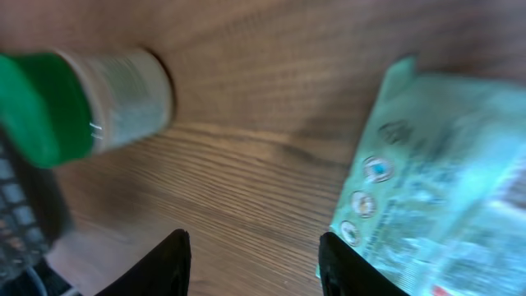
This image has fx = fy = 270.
Please report the distance between the lens and the green lid at (44, 107). Answer in inches.
Answer: Approx. 5.2 in
How much left-right adjustment before the fingers are lined up with the green lid at (44, 107) (inches)?
Answer: Left: 4.3 in
